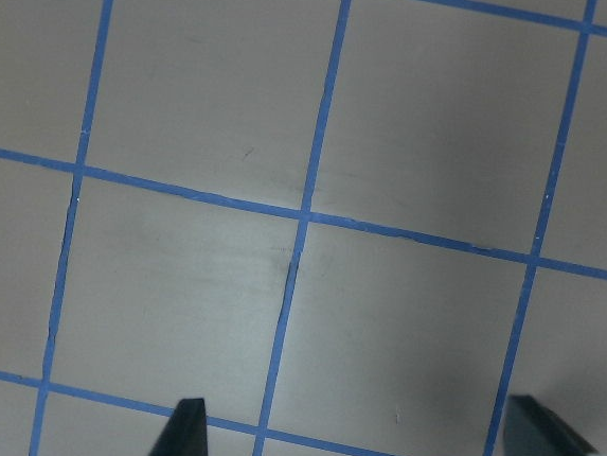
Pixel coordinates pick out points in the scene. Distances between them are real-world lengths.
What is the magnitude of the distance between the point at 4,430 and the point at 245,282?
314 mm

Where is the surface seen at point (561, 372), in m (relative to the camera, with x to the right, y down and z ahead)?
(0.269, 0.151, 0.503)

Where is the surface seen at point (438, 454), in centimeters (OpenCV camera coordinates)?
(14.3, 24.0, 51.6)

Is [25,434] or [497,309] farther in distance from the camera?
[25,434]

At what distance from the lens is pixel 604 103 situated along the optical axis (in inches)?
19.02

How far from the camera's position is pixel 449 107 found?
1.615 ft

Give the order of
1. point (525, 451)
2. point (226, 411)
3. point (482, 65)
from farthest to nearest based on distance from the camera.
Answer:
1. point (226, 411)
2. point (482, 65)
3. point (525, 451)

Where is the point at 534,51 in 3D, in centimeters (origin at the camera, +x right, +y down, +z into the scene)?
(23.1, -17.7, 48.4)

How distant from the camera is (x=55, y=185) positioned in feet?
1.709

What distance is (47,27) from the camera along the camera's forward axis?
1.675 feet

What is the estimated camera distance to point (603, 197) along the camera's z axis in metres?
0.489

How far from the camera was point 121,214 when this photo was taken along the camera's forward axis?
519mm

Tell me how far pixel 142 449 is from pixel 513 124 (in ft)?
1.703

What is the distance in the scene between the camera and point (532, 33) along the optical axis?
483 millimetres

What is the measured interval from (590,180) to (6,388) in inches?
25.77

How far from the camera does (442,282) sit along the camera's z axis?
50.4 cm

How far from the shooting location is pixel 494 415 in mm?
510

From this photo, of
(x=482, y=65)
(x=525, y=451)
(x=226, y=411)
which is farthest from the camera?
(x=226, y=411)

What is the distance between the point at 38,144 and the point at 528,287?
1.739ft

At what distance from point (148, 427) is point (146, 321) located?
0.116 meters

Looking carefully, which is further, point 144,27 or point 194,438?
point 144,27

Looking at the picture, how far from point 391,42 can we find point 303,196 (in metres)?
0.178
